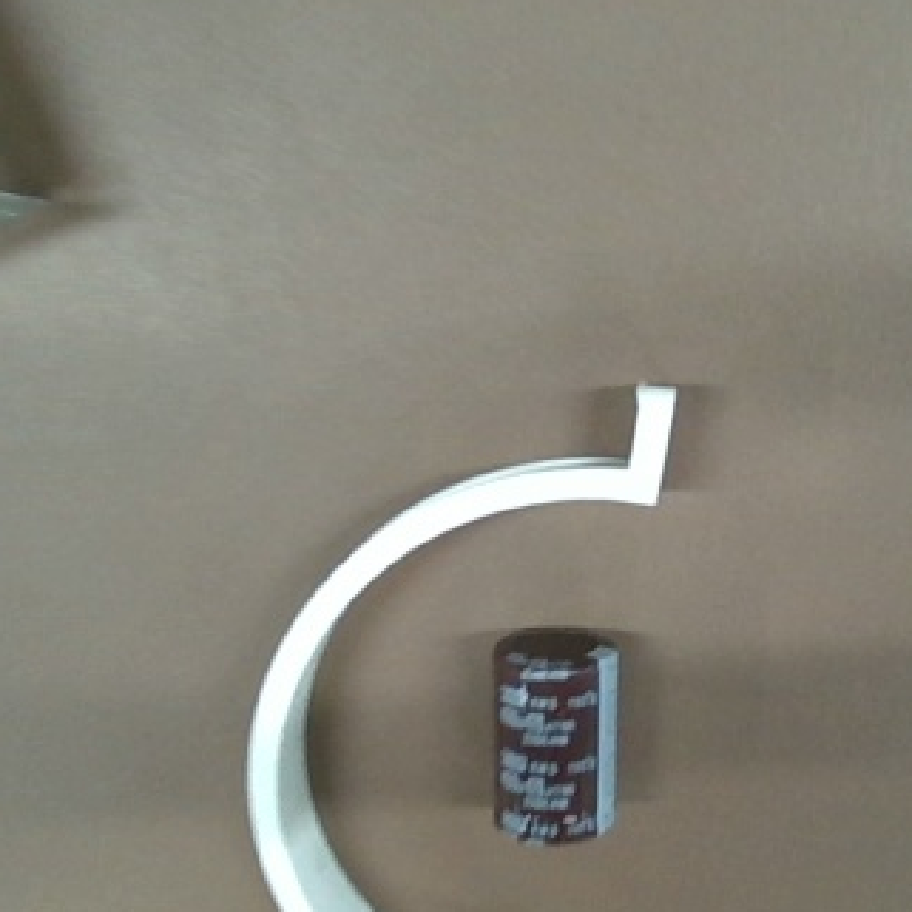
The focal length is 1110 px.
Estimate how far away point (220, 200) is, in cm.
24.8
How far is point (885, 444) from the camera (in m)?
0.263
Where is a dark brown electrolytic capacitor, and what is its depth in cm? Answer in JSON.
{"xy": [552, 740], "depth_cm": 25.7}
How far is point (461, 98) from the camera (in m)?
0.241
